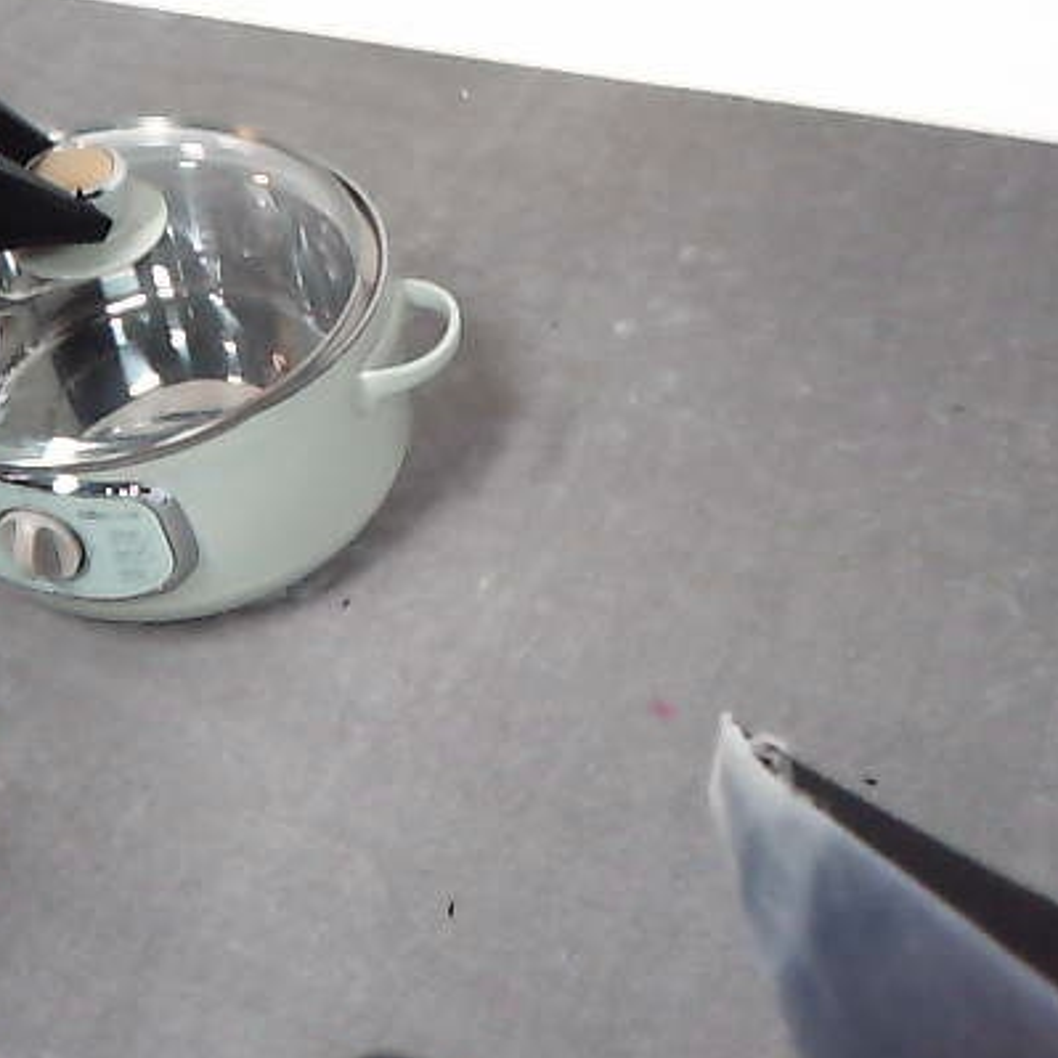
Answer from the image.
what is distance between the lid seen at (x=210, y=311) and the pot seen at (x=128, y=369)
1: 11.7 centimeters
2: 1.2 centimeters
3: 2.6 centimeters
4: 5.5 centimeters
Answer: 4
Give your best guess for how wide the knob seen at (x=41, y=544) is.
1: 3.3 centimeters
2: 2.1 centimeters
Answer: 1
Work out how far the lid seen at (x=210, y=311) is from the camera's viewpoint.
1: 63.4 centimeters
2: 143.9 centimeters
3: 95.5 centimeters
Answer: 1
